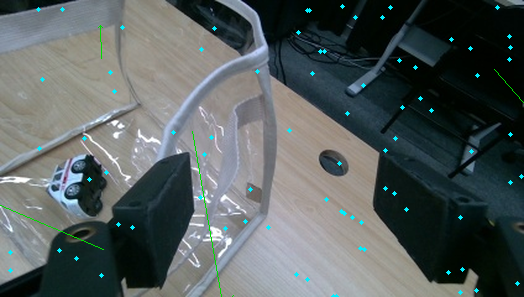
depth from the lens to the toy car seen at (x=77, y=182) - 10.2 inches
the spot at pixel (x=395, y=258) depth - 13.4 inches
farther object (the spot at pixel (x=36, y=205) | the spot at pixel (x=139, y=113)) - the spot at pixel (x=139, y=113)
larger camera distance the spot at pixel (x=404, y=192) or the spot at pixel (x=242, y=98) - the spot at pixel (x=242, y=98)
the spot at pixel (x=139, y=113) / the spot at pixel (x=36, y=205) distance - 6.4 inches
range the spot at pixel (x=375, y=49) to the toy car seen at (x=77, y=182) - 83.3 inches
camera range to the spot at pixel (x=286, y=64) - 67.0 inches
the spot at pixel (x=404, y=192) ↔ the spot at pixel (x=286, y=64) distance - 67.4 inches
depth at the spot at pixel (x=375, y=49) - 77.0 inches
